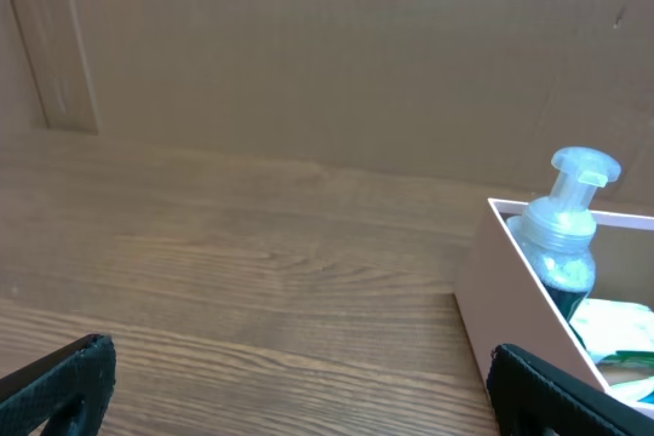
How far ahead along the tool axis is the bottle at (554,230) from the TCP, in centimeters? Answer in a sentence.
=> The forward distance from the fingertips along the tool axis to the bottle at (554,230) is 15.0 centimeters.
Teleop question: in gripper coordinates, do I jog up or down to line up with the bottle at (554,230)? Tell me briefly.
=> The gripper should go down.
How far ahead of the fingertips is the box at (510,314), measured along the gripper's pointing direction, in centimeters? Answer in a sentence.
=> The gripper's remaining advance to be level with the box at (510,314) is 13.5 centimeters.
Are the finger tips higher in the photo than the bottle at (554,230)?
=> No.
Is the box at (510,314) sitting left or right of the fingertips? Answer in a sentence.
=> With respect to the fingers, the box at (510,314) is located on the right.
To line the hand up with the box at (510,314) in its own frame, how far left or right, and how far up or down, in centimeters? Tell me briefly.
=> Shift 14.0 centimeters to the right and 9.8 centimeters down.
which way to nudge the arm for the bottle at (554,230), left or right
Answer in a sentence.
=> The side of the gripper that the bottle at (554,230) is on is the right.
